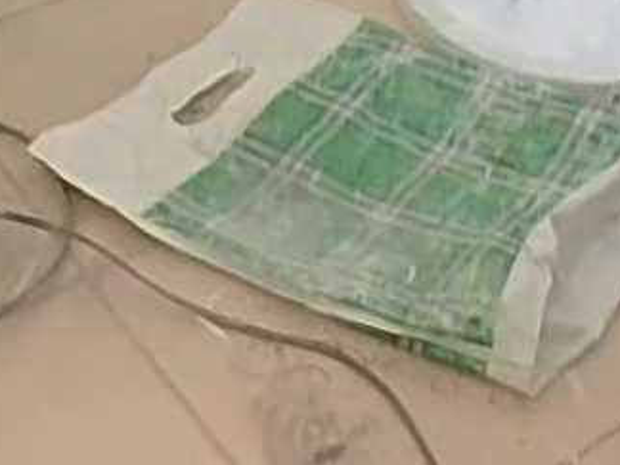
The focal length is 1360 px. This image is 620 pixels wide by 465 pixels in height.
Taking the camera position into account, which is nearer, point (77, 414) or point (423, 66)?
point (77, 414)

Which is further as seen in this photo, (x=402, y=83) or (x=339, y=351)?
(x=402, y=83)

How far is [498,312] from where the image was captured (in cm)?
82.4

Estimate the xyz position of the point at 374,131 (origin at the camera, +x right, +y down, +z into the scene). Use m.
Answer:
(0.048, -0.076, 1.018)

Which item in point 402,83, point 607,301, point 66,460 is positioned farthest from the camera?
point 402,83

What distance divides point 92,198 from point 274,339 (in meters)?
0.176

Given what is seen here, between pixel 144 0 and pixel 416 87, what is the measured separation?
27.3 centimetres

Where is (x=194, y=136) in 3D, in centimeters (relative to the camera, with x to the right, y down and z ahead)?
(-8.5, -7.2, 102.6)

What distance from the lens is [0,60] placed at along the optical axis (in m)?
1.123

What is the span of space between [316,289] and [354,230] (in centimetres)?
7.3

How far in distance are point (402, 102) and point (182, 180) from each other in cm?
18.2

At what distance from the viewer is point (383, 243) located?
0.930m

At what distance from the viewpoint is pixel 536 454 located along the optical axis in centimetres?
80.6

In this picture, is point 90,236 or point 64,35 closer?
point 90,236

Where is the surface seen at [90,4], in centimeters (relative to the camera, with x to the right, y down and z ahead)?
(-18.5, -19.4, 117.5)

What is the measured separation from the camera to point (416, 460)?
80.4cm

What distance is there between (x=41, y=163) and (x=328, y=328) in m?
0.261

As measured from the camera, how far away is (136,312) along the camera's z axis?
88.8cm

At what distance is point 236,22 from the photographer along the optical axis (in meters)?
1.101

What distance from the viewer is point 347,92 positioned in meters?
1.039

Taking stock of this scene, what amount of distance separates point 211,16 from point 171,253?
31.3 cm

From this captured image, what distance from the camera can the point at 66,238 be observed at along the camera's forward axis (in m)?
0.938

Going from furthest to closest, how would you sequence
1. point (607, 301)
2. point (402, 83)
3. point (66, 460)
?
point (402, 83), point (607, 301), point (66, 460)
